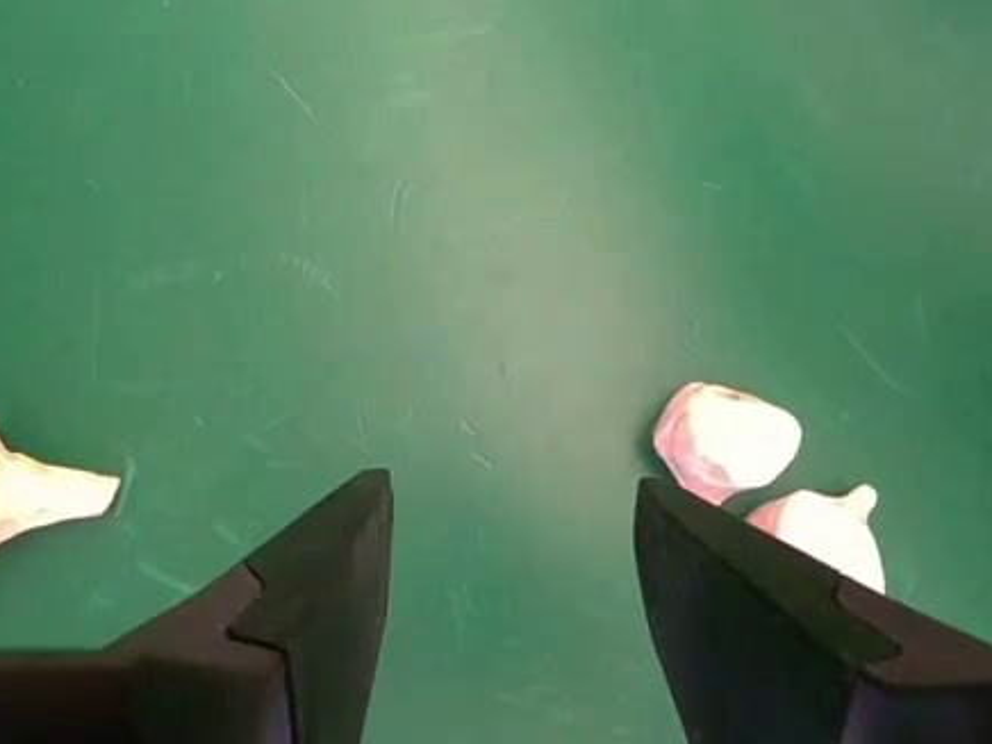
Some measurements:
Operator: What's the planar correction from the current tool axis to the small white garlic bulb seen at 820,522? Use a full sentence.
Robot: The alignment correction needed for the small white garlic bulb seen at 820,522 in the gripper's frame is 3.2 inches right and 1.7 inches down.
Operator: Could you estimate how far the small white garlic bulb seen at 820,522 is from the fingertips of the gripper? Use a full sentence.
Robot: From the fingertips, the distance to the small white garlic bulb seen at 820,522 comes to 4.4 inches.
